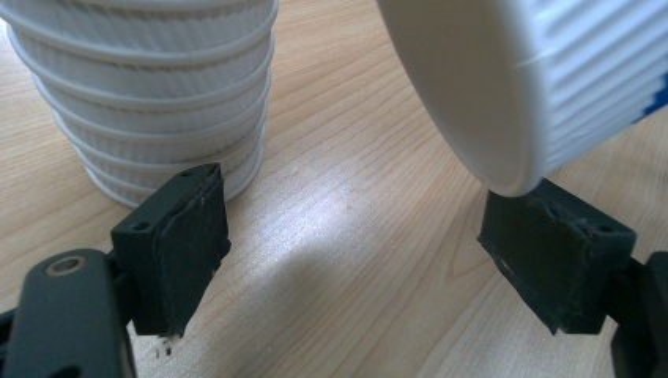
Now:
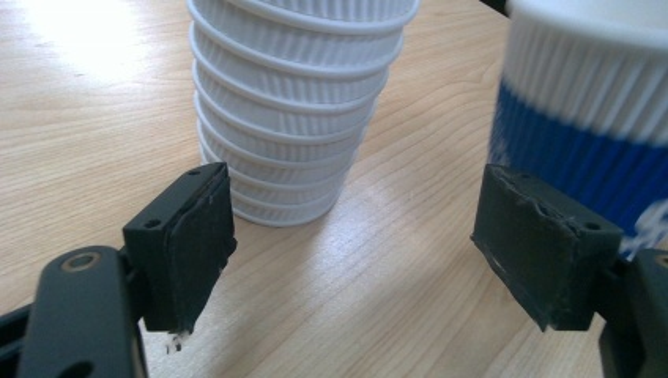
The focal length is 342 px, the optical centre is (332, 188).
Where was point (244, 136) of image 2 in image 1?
[87, 103]
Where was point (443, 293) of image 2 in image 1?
[378, 275]
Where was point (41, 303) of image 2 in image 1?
on the gripper
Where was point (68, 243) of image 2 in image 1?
out of view
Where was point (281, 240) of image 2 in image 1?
hidden
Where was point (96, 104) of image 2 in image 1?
out of view
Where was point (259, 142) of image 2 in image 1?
[107, 111]
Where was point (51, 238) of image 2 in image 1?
out of view
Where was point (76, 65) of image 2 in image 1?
out of view
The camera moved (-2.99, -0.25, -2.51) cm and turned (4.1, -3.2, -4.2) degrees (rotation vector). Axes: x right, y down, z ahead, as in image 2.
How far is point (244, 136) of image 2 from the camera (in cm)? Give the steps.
Match in image 1: (87, 103)
Lens distortion: small
Without the rotation = (87, 103) rotated by (-4.1, 3.2, 4.2) degrees = (124, 115)
Shift in x = 124 − 244 = -120 px
Pixels from centre = 124 − 332 = -208 px
Depth = (focal length × move right − pixels from centre × move ahead) ÷ shift = (342 × (-2.99) − (-208) × (-2.51)) ÷ (-120) = (-1022.58 − 522.08) ÷ (-120) = -1544.66 ÷ (-120) = 12.9 cm
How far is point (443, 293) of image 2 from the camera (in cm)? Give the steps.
Match in image 1: (378, 275)
Lens distortion: small
Without the rotation = (378, 275) rotated by (-4.1, 3.2, 4.2) degrees = (391, 306)
Shift in x = 391 − 443 = -52 px
Pixels from centre = 391 − 332 = 59 px
Depth = (focal length × move right − pixels from centre × move ahead) ÷ shift = (342 × (-2.99) − 59 × (-2.51)) ÷ (-52) = (-1022.58 − (-148.09)) ÷ (-52) = -874.49 ÷ (-52) = 16.8 cm
